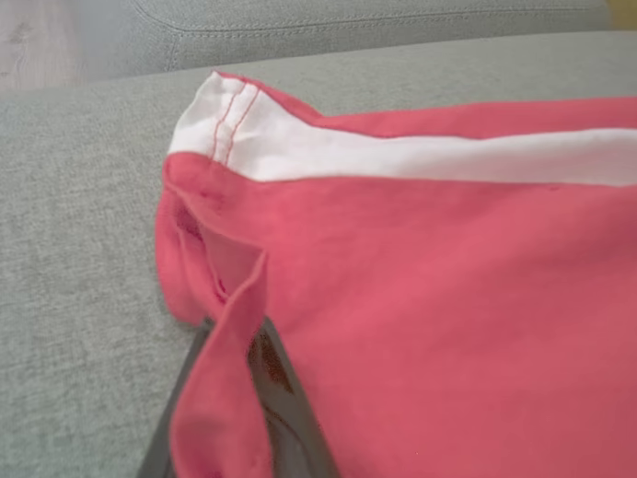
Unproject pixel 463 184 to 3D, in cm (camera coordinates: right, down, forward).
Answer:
(4.5, -1.7, 15.4)

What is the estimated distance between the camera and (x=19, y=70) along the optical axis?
0.967 metres

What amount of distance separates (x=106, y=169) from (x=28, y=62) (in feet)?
3.678

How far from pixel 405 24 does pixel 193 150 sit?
1.211 feet

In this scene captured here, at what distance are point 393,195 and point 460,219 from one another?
2.1 centimetres

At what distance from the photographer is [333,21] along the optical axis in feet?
1.369

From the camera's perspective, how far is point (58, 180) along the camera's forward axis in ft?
0.451

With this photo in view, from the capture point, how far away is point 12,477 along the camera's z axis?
72 millimetres

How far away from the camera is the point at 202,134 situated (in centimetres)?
14.2

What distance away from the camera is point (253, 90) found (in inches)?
6.25

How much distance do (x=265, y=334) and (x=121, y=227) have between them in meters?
0.061

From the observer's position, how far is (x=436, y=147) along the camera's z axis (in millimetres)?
156

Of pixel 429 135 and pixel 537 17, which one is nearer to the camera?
pixel 429 135

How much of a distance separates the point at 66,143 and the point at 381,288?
123 mm

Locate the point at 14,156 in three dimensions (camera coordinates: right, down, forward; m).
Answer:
(-0.107, -0.030, 0.146)

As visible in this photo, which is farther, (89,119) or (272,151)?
(89,119)

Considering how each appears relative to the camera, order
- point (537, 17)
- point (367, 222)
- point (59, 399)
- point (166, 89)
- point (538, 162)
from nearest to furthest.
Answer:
point (59, 399), point (367, 222), point (538, 162), point (166, 89), point (537, 17)

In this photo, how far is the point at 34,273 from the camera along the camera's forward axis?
0.107m

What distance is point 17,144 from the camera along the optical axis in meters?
0.153

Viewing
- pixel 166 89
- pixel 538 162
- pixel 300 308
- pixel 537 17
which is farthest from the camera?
pixel 537 17

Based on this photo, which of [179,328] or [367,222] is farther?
[367,222]

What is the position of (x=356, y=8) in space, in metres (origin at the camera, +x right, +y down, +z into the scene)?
(0.031, -0.201, 0.429)

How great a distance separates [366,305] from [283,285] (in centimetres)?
2.1
